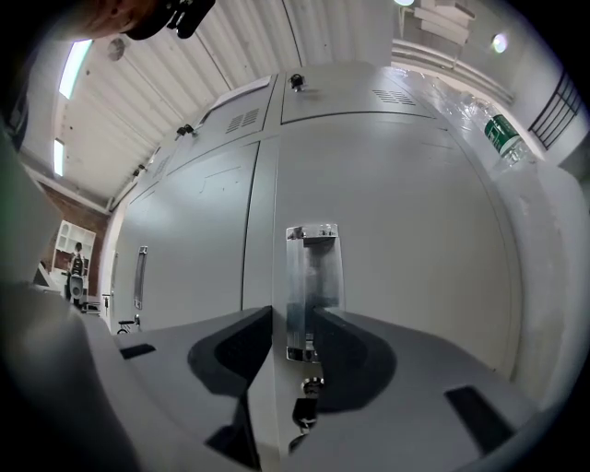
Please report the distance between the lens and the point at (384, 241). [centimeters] Around 9.8 cm.
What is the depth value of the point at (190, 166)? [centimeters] Around 20.9 cm.
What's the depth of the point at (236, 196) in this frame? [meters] Around 0.149 m.
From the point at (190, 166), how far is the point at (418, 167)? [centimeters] Around 34.5 cm.
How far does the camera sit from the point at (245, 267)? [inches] Around 4.7 in.
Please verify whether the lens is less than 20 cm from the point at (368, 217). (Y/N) Y.
